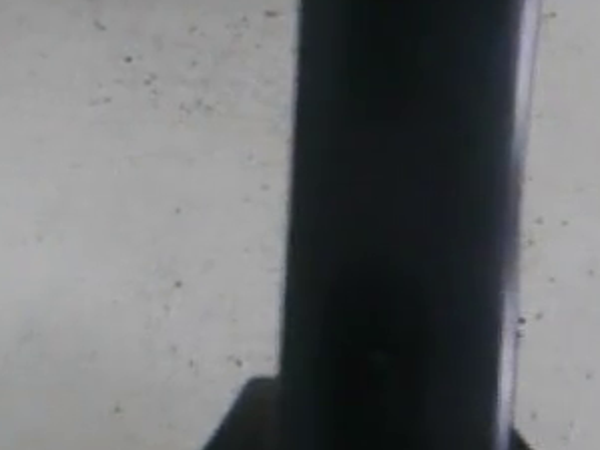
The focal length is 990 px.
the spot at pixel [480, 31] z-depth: 6.5 cm.
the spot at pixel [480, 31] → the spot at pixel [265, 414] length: 5.4 cm.
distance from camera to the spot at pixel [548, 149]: 13.8 cm.
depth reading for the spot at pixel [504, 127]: 6.6 cm.
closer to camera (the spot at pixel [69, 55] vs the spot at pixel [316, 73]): The spot at pixel [316, 73].
